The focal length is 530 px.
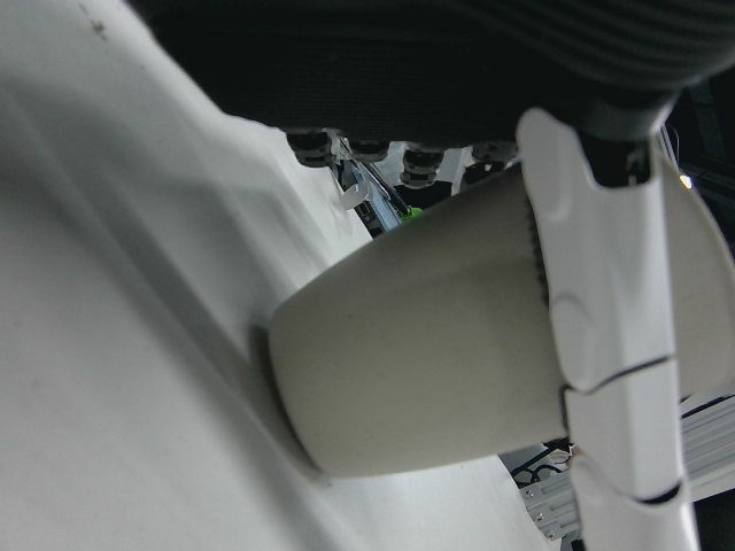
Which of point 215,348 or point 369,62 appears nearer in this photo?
point 369,62

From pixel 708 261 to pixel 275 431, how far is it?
106 mm

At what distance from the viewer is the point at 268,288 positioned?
18.4 cm

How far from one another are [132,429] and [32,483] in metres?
0.02

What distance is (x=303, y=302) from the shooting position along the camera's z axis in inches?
5.24

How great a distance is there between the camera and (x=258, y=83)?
0.272 ft

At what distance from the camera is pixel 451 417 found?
0.12 m

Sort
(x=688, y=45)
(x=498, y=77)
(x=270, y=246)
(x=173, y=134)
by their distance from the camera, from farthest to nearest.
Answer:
(x=270, y=246) > (x=173, y=134) > (x=498, y=77) > (x=688, y=45)

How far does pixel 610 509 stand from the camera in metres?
0.09

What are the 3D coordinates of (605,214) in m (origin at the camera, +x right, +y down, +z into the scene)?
(0.032, -0.008, 0.072)

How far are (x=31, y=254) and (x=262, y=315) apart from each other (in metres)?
0.09

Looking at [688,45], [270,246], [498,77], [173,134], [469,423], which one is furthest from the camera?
[270,246]

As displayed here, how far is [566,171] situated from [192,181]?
0.412 feet

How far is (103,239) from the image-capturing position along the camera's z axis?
0.355 feet

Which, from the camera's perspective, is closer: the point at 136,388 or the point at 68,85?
the point at 136,388

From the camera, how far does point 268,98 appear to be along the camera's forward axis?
8.5 centimetres

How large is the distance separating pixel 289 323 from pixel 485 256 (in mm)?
53

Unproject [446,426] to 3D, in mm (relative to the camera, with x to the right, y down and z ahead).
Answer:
(17, 34, 117)

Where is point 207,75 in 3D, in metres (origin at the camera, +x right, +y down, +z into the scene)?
(-0.025, -0.031, 0.082)

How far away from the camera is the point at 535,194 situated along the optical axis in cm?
7.9

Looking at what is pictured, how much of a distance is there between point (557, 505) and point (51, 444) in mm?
640

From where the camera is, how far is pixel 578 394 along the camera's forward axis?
87 millimetres

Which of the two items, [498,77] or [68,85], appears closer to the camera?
[498,77]
